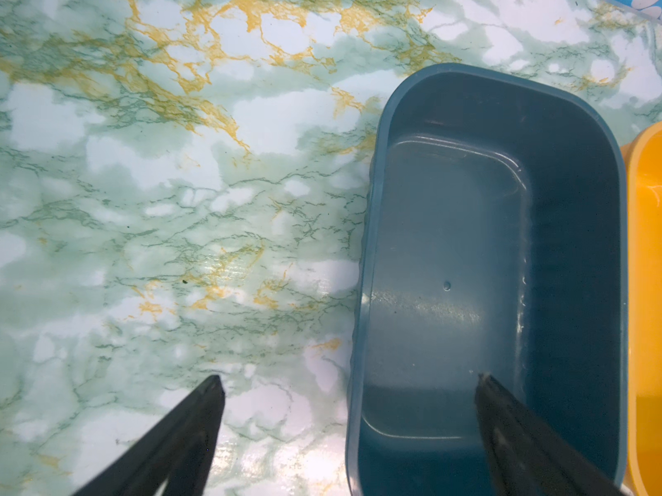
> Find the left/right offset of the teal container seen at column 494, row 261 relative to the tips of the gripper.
Lining my fingers up with the teal container seen at column 494, row 261 takes a sideways move of 12.2 centimetres right.
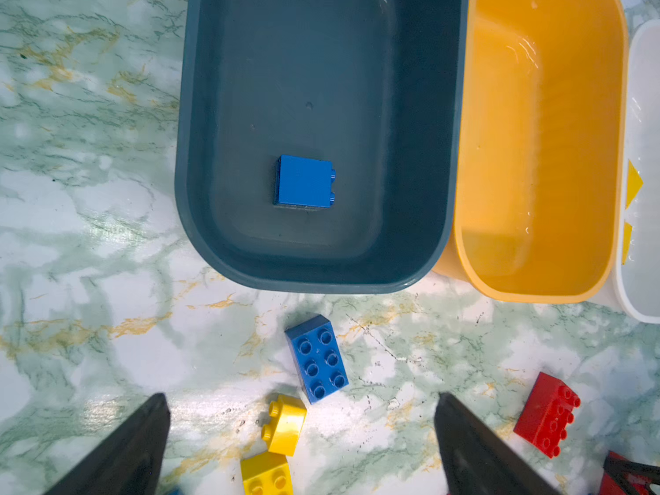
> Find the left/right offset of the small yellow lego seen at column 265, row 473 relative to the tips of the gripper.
Lining my fingers up with the small yellow lego seen at column 265, row 473 takes a sideways move of 2.1 centimetres left.
